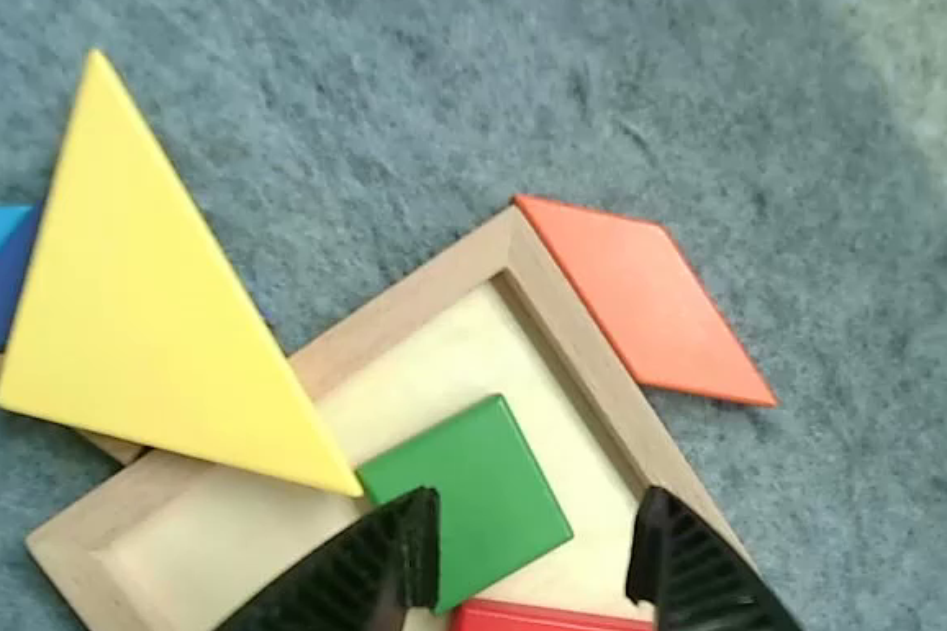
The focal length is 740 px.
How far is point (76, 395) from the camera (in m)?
0.136
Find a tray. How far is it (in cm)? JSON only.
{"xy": [420, 297], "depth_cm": 15.5}
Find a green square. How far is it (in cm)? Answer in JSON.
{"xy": [461, 489], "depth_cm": 15.5}
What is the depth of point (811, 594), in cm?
18.1
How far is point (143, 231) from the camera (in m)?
0.138
